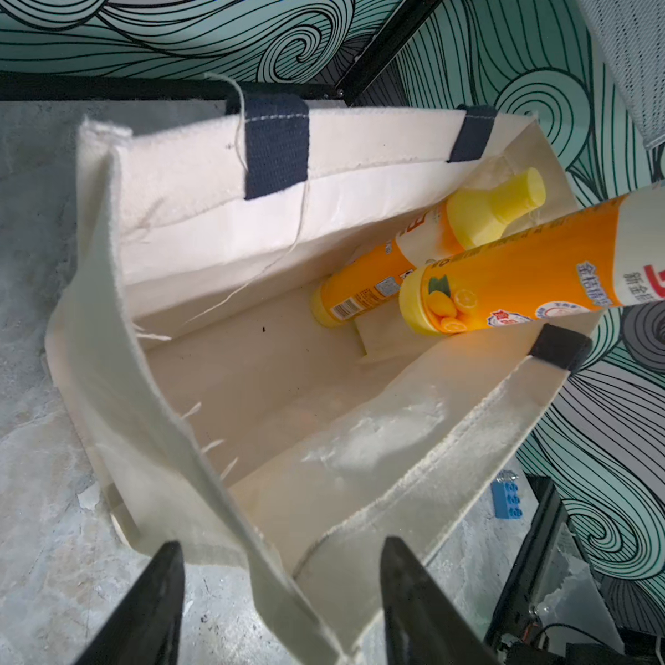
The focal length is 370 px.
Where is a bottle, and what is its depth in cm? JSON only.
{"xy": [471, 218], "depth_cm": 28.5}
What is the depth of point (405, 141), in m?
0.197
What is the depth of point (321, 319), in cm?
44.3
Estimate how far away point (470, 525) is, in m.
0.509
